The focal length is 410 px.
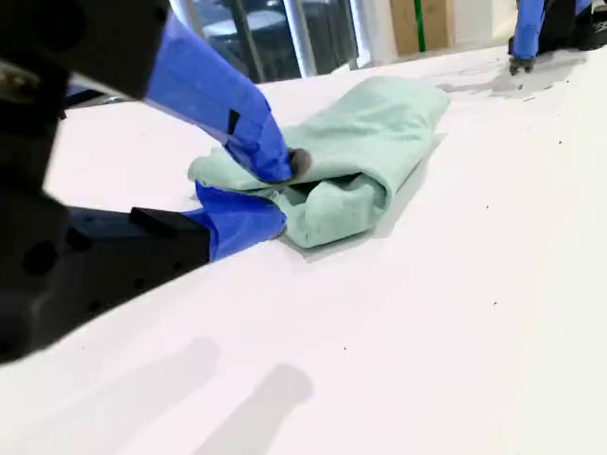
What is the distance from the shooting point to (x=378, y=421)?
11.2 cm

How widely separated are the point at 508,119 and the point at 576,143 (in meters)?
0.072

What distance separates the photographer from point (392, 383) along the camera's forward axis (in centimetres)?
12.1

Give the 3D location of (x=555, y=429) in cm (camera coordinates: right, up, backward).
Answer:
(6.0, -5.3, -9.9)

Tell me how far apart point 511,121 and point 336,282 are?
0.708 feet

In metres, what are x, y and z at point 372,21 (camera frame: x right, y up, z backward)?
(0.427, 1.403, -2.525)

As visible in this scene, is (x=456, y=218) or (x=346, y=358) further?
(x=456, y=218)

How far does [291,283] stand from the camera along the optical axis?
177 millimetres

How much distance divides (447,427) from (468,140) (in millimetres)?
228

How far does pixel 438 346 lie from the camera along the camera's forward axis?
0.129 m

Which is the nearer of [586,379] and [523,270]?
[586,379]

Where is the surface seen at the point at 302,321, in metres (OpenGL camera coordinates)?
(0.000, -0.039, -0.154)

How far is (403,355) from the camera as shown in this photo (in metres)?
0.129

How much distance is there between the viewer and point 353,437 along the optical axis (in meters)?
0.109

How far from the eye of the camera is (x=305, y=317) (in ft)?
0.509

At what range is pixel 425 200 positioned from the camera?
217 millimetres

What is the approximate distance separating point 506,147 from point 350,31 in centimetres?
267.4

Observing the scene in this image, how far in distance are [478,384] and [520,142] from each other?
0.200 metres

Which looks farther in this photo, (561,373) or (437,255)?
(437,255)

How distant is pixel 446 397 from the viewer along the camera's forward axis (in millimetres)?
113

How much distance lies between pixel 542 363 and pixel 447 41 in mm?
2804
